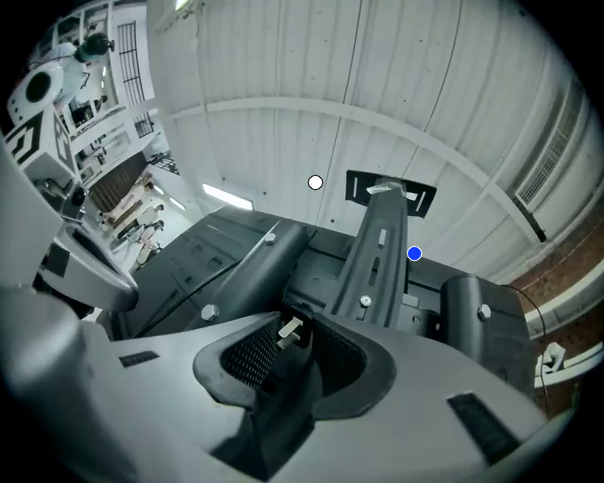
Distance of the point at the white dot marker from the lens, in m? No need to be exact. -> 1.7 m
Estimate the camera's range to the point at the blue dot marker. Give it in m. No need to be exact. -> 1.6 m
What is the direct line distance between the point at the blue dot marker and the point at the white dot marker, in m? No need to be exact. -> 1.6 m
